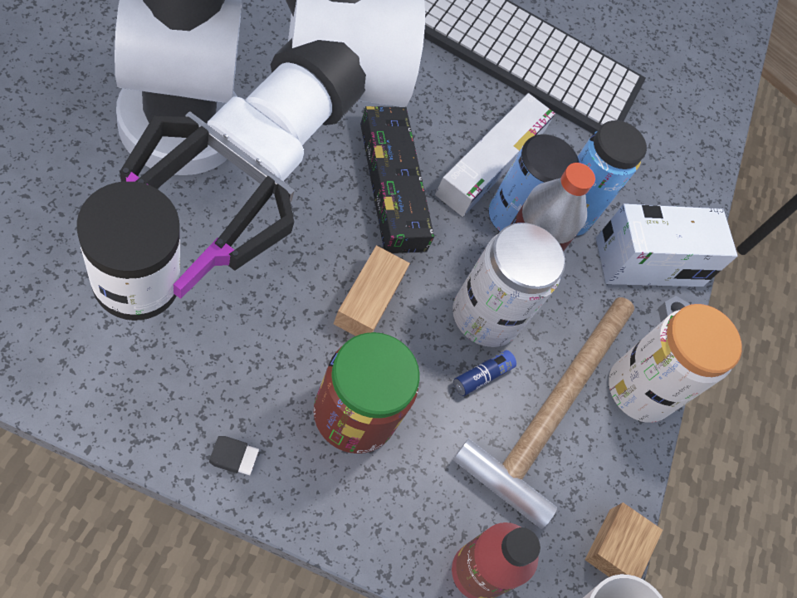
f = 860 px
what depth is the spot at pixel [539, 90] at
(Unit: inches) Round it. Around 44 in
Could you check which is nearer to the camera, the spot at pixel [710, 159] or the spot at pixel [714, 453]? The spot at pixel [710, 159]
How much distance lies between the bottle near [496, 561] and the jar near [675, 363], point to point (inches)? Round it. Around 10 in
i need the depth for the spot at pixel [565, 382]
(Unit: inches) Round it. Around 36 in
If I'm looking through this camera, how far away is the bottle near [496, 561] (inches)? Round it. Around 29 in
